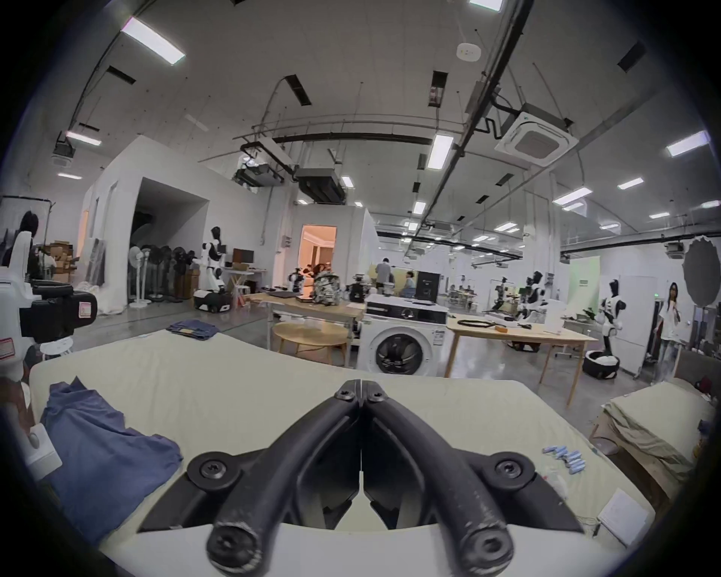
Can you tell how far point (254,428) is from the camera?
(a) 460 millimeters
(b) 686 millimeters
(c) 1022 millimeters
a
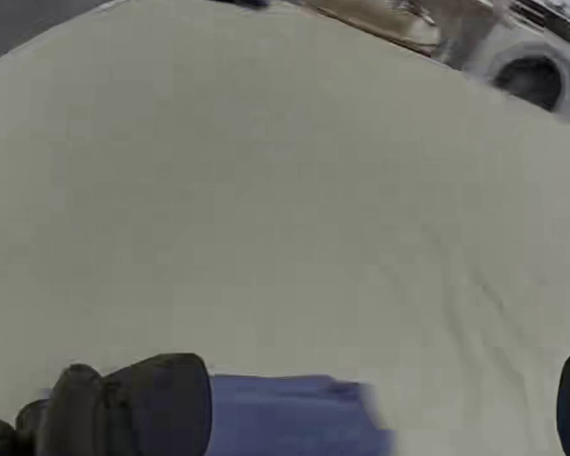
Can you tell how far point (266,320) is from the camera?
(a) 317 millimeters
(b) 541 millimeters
a
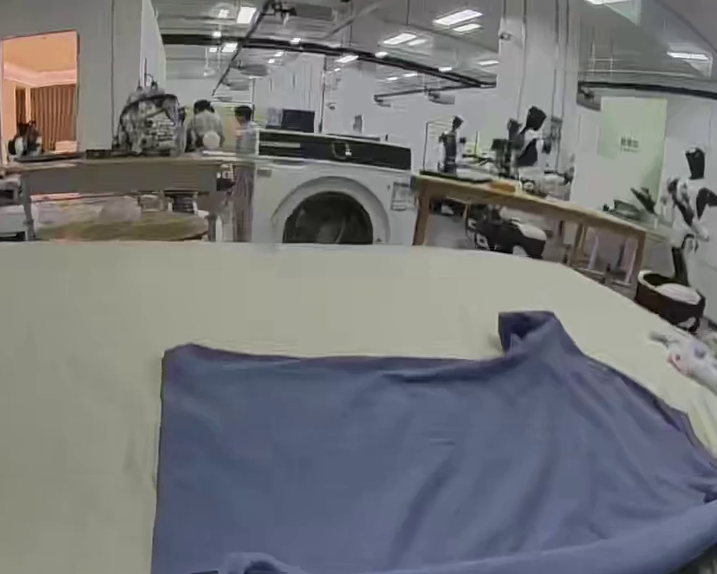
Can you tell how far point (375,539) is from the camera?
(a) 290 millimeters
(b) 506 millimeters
a
